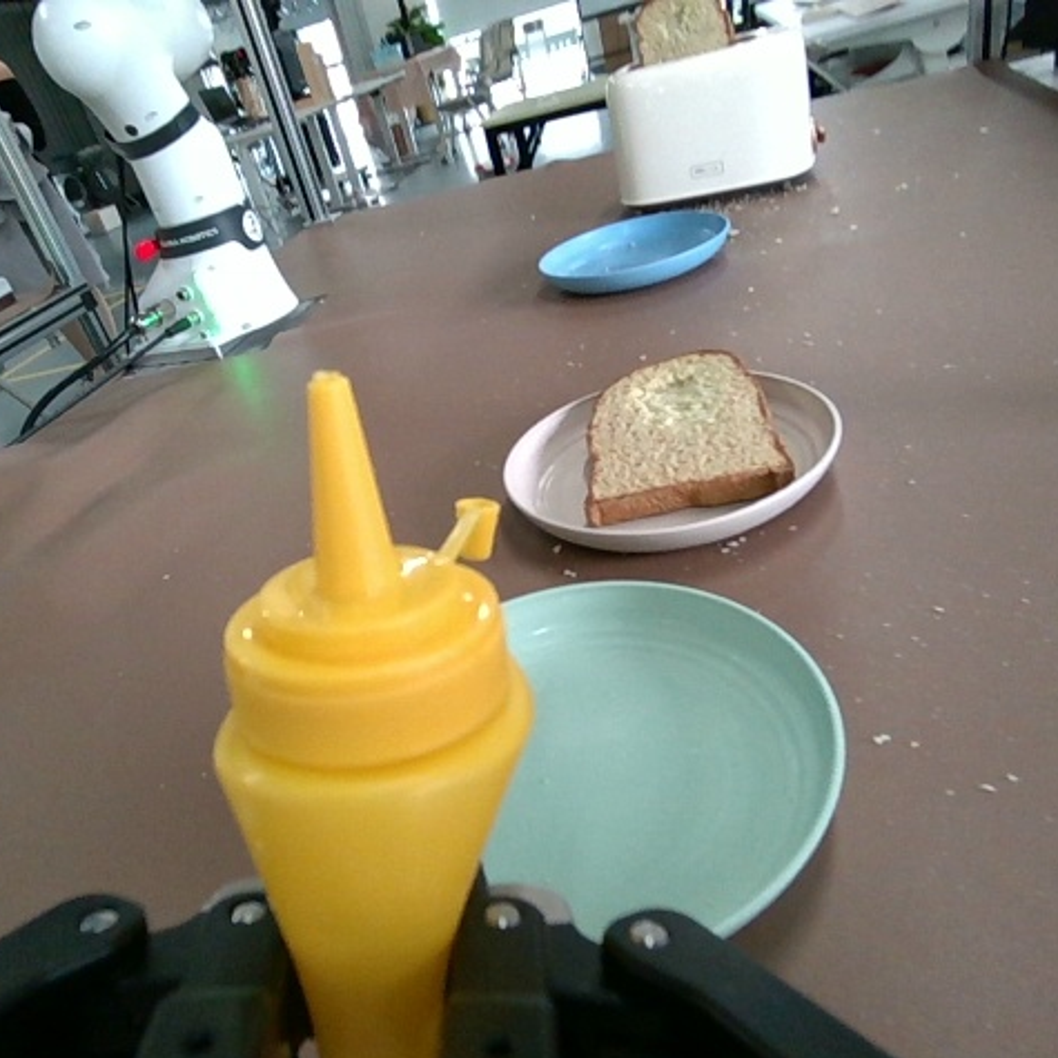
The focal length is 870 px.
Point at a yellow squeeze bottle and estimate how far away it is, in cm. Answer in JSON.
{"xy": [373, 733], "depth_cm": 10.3}
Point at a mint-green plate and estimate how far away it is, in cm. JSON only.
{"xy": [676, 785], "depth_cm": 33.1}
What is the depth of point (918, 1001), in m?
0.249
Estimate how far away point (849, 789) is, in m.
0.314
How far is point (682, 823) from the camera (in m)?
0.315
